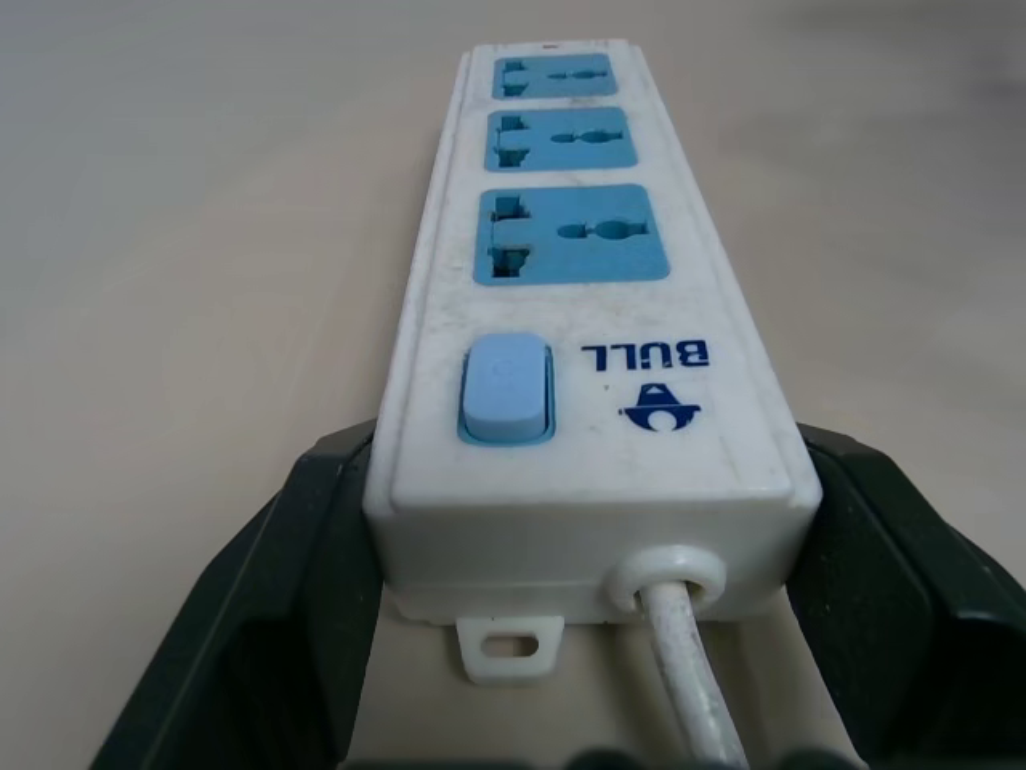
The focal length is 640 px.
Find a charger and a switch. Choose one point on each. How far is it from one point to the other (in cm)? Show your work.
Charger: at (589, 457), depth ≈ 7.8 cm
Switch: at (507, 385), depth ≈ 8.3 cm
Offset in the image plane ≈ 1.3 cm
Depth offset = 8.3 - 7.8 = 0.5 cm
Straight-line distance = sqrt(offset in the image plane^2 + depth offset^2) = sqrt(1.3^2 + 0.5^2) = 1.4 cm
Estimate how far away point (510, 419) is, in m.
0.08
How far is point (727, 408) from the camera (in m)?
0.08
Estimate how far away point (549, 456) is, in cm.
7.8
